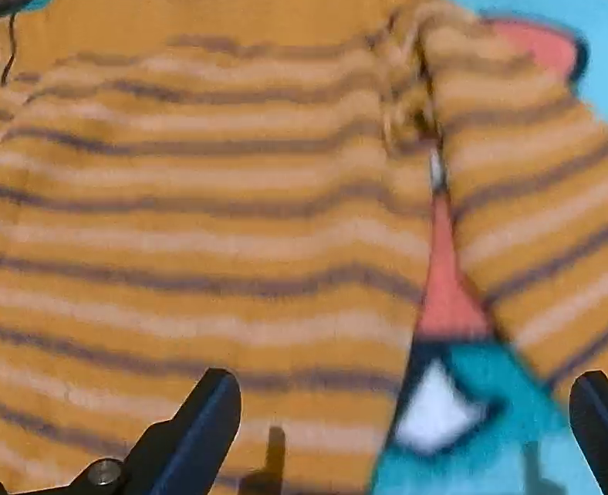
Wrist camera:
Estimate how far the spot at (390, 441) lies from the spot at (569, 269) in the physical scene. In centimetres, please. Around 11 centimetres, point to point.
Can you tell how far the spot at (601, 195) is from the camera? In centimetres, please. Maybe 20 centimetres.
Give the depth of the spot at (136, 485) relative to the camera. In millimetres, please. Roughly 74 millimetres from the viewpoint.
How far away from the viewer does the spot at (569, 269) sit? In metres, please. 0.18 metres from the camera.
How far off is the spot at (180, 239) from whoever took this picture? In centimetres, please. That's 23 centimetres.
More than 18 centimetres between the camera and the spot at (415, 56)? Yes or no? Yes.
